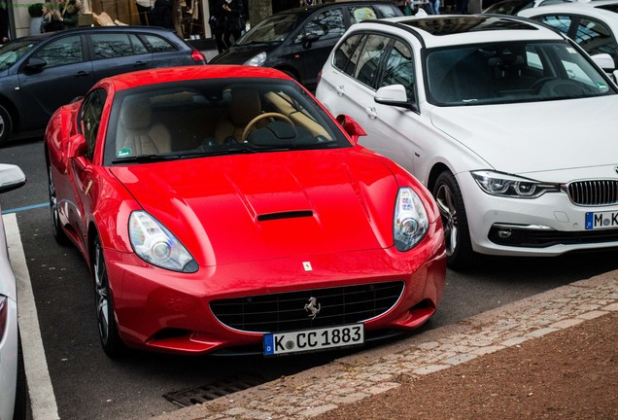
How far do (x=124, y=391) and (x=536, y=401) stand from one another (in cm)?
233

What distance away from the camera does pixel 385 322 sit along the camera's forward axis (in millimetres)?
6184

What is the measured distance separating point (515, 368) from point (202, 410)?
1543 millimetres

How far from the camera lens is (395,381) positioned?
551 centimetres

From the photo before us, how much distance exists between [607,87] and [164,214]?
453cm

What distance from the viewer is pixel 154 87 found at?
25.5 ft

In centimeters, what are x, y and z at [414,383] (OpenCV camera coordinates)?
(51, 84, 542)

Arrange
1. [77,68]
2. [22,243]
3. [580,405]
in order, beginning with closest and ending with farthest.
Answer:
[580,405] < [22,243] < [77,68]

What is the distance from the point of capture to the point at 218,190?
6.65 m

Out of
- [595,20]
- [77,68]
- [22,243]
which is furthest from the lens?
[77,68]

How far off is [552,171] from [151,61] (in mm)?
10425

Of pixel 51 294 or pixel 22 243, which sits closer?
pixel 51 294

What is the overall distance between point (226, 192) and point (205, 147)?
89cm

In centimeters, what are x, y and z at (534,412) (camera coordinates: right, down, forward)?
(98, 88, 487)

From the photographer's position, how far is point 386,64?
33.0ft

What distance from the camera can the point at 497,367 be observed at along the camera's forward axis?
18.2ft

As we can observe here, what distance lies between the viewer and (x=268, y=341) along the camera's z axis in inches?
234

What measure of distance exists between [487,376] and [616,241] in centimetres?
262

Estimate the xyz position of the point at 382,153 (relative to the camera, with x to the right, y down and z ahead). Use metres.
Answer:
(0.63, -0.49, 9.59)

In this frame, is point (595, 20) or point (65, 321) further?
point (595, 20)

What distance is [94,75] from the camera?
16.5 meters

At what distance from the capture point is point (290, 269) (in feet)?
19.7
